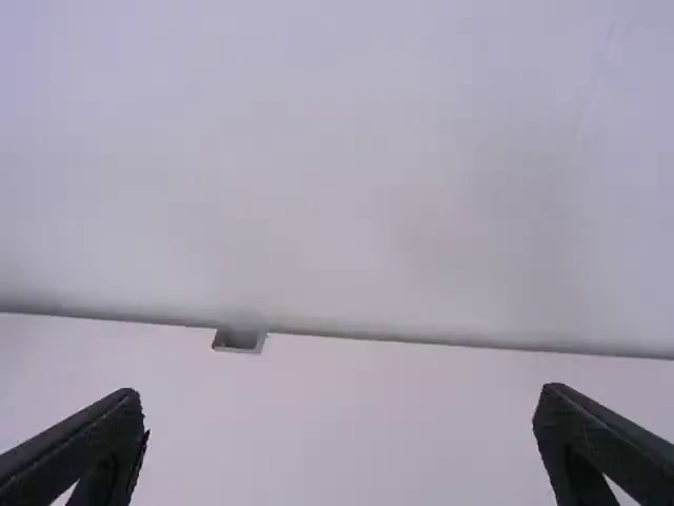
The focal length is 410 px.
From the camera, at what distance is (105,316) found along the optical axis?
0.592 m

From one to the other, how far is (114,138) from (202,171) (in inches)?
3.28

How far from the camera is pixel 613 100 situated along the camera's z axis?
0.964ft

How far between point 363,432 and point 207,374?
7.71 inches

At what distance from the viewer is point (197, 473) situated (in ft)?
1.352

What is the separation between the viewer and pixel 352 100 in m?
0.320

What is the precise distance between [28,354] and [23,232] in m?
0.162

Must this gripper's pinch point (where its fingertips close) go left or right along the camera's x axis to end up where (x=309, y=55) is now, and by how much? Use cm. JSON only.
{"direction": "left", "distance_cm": 2.2}

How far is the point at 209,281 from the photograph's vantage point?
504 millimetres

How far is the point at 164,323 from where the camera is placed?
58.0 cm

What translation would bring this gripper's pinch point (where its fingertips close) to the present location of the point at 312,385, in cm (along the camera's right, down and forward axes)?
(-3.0, 11.0, 37.5)

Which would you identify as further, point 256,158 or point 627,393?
point 627,393

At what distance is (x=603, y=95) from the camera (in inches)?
11.51

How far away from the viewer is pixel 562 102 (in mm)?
300

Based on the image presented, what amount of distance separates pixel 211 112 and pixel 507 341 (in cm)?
41.3

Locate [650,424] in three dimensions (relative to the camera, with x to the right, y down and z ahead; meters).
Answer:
(0.315, 0.168, 0.412)

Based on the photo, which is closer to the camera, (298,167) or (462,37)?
(462,37)

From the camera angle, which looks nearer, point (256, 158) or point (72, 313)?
point (256, 158)

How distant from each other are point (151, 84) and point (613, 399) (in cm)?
53.9

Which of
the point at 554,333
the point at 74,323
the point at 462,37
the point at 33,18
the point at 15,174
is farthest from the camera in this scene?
the point at 74,323

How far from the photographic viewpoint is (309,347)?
19.91 inches

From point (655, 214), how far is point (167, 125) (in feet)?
1.410

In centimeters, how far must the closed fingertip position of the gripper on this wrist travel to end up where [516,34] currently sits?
28.2

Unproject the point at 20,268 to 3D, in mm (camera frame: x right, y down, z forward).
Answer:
(-420, 14, 540)

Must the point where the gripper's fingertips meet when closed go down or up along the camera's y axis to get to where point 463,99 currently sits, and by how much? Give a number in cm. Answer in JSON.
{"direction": "up", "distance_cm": 15.3}

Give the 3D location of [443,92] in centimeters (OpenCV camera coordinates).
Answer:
(7.9, -12.3, 30.6)

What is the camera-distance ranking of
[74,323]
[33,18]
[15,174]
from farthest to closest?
[74,323]
[15,174]
[33,18]
